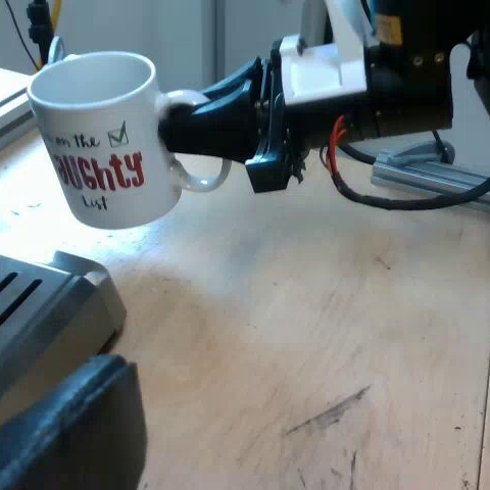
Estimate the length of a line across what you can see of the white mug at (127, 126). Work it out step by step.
True size ≈ 11.6 cm
Edges: (99, 52), (162, 215)
Apparent size = √((162 − 99)² + (215 − 52)²) = 175 px
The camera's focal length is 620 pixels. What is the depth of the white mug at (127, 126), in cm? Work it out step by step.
Depth = focal length × true size / apparent size = 620 × 11.6 / 175 = 41.1 cm
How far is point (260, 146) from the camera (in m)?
0.37
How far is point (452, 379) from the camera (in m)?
0.42
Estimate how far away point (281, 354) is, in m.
0.42
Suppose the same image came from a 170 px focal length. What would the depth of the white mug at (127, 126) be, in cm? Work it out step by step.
Depth = focal length × true size / apparent size = 170 × 11.6 / 175 = 11.3 cm
